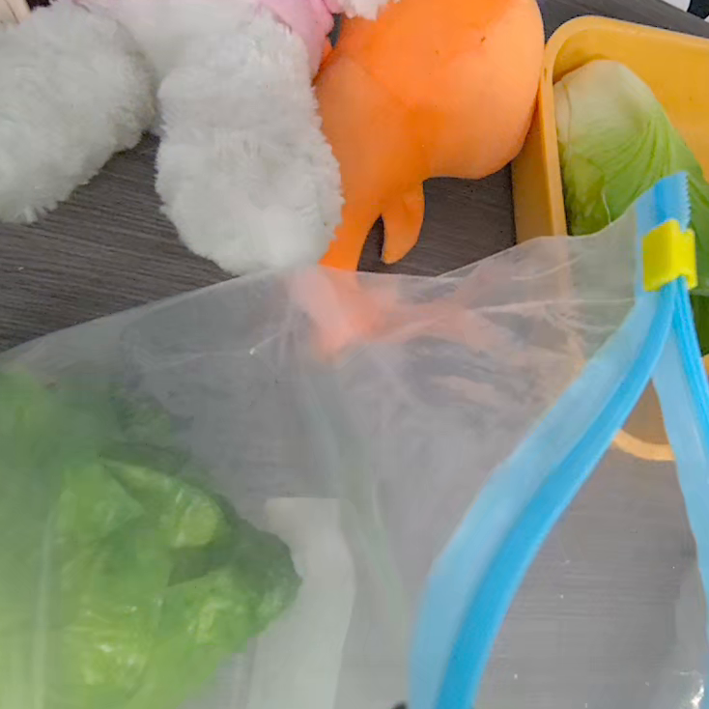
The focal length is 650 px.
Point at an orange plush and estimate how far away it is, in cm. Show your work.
Pixel: (424, 86)
Edges: (333, 46), (489, 173)
Apparent span = sqrt((489 - 333)^2 + (173 - 46)^2) = 201 px
Real span: about 10.2 cm
Depth = focal length * real span / apparent span = 650 * 10.2 / 201 = 33.0 cm
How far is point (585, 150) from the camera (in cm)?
34.0
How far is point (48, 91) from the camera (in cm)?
24.7
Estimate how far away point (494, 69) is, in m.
0.320
